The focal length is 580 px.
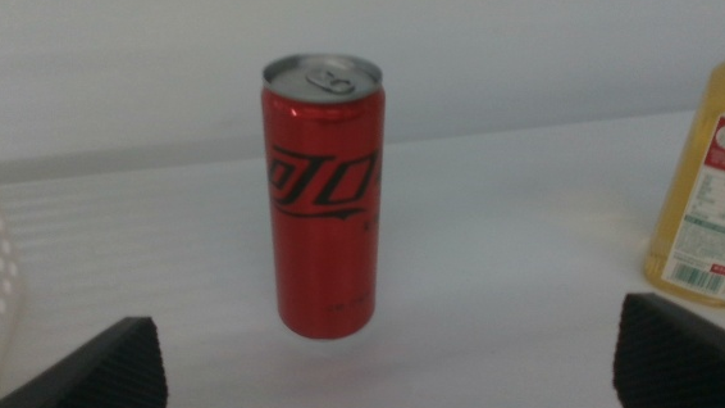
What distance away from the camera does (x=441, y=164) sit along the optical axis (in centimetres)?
48.0

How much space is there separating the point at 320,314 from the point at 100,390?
0.681ft

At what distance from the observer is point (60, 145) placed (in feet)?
1.64

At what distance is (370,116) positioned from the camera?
249 mm

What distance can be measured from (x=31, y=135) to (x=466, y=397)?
414 mm

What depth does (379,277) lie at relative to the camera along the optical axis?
1.196 ft

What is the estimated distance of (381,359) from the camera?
311 mm

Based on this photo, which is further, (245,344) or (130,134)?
(130,134)

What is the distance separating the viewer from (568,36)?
541 millimetres

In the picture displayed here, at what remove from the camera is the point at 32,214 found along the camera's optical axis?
1.395 ft

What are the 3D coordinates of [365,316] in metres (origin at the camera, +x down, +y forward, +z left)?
(0.061, 0.316, -0.002)

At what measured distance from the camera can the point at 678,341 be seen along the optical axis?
0.312 feet

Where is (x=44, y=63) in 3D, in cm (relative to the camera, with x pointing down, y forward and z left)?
(-11.0, 46.0, 24.9)

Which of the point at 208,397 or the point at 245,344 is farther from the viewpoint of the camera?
the point at 245,344

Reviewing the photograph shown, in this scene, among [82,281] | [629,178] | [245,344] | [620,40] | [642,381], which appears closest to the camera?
[642,381]

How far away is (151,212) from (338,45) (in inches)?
8.28

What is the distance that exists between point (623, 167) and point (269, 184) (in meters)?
0.33

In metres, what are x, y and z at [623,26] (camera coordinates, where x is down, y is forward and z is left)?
(-0.167, 0.546, -0.245)

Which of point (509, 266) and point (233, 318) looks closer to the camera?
point (233, 318)

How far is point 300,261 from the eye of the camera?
283mm

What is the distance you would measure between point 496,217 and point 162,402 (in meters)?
0.33

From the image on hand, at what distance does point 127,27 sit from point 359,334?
12.15 inches

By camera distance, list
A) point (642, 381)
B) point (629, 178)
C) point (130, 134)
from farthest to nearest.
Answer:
point (130, 134), point (629, 178), point (642, 381)
